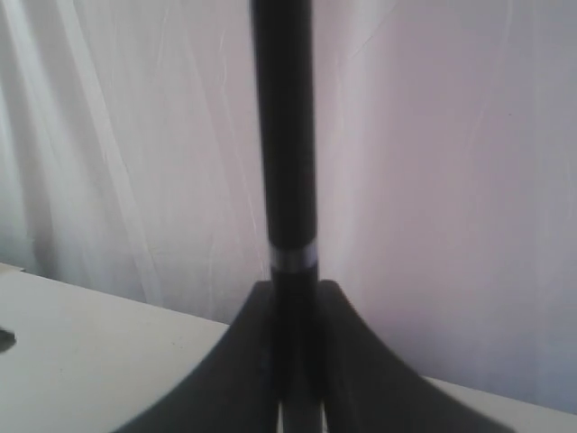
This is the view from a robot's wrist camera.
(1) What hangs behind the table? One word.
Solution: Curtain
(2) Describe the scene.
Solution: A dark, blurry upright bar runs down the middle of the view, with a lighter band partway along it and dark sloping shapes at its lower end. Behind it are a pale, mostly bare tabletop and a whitish hanging sheet. A small dark shape is partly visible at the left edge.
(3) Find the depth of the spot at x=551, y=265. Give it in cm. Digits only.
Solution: 55.8
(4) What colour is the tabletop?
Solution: White or pale grey
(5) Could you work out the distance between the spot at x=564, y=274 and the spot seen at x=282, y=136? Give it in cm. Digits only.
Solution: 59.5
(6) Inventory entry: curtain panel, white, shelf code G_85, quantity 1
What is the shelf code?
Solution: The shelf code is G_85.
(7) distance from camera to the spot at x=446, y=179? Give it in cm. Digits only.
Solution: 58.9
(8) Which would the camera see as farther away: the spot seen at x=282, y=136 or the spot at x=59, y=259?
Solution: spot at x=59, y=259
